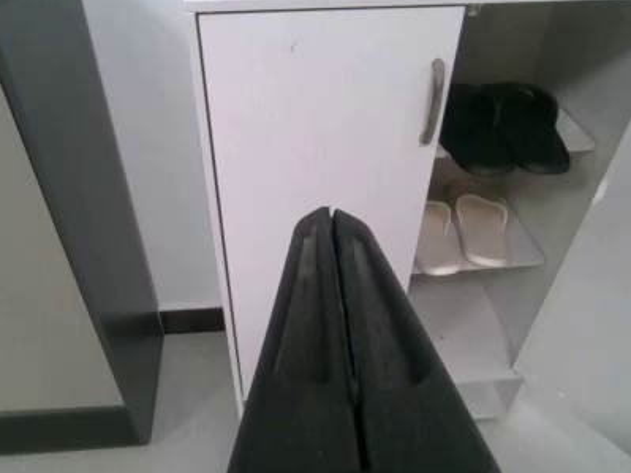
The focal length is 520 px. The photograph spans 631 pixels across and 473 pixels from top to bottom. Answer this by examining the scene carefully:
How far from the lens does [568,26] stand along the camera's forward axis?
70.7 cm

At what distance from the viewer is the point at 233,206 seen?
1.887ft

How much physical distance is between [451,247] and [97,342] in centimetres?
52.5

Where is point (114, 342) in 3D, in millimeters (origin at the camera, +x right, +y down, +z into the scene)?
(-290, 153, 725)

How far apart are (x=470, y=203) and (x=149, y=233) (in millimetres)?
545

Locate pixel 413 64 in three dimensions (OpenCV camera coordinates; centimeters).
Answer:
(9.2, -16.3, 49.8)

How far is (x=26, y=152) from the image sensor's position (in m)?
0.50

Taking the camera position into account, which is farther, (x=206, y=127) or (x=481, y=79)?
(x=481, y=79)

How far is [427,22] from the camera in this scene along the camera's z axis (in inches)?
18.70

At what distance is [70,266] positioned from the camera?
60.3cm

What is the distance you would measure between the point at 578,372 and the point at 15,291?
781mm

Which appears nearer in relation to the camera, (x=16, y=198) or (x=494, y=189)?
(x=16, y=198)

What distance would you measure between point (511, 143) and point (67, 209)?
524 millimetres

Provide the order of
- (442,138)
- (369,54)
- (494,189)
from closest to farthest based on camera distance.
(369,54)
(442,138)
(494,189)

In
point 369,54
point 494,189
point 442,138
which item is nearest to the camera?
point 369,54

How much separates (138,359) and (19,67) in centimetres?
52.1

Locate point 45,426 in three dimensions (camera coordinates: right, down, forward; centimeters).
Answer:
(-45.3, 31.8, 83.0)

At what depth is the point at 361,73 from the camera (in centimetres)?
49.6

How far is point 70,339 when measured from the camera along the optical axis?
2.234 feet

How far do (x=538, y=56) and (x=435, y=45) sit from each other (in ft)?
1.22

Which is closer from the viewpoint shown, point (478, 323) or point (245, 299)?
point (245, 299)

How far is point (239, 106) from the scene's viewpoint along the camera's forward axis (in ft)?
1.64

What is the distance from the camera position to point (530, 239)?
809 mm
